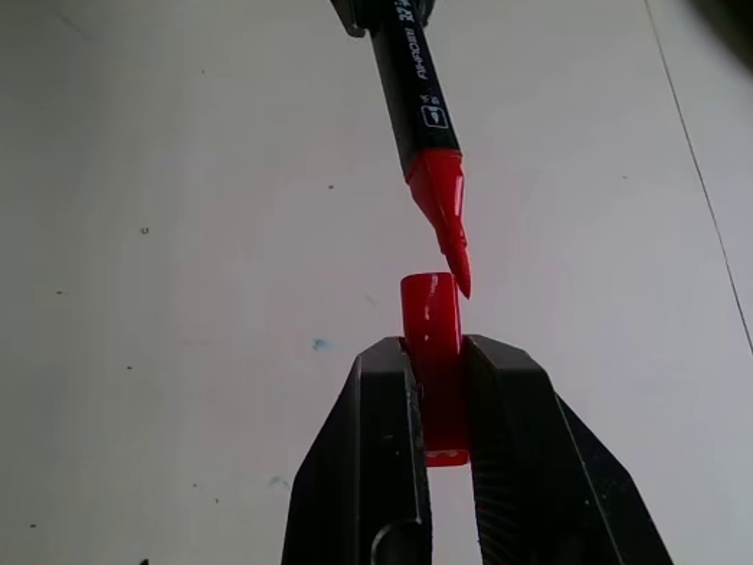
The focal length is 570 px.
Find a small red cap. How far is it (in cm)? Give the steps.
Pixel: (432, 340)
Endpoints: (427, 273), (443, 464)
Size in the image = √((443 - 427)² + (464 - 273)²) = 192 px
Physical size ≈ 3.3 cm
Depth = focal length × physical size / size in the image = 570 × 3.3 / 192 = 9.8 cm
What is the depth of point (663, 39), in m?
0.300
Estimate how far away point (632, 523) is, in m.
0.061
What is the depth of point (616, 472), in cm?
6.6
